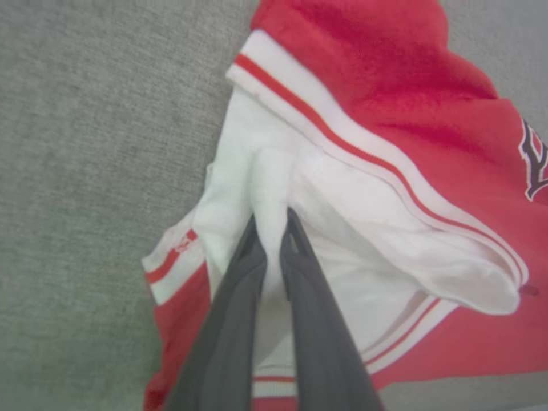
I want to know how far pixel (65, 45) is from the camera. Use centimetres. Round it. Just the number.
9
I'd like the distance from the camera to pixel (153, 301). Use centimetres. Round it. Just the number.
10
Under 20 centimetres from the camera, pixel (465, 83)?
yes
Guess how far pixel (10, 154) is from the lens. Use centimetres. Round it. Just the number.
8
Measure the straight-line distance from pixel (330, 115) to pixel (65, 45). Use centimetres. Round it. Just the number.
10
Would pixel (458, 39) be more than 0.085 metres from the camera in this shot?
yes
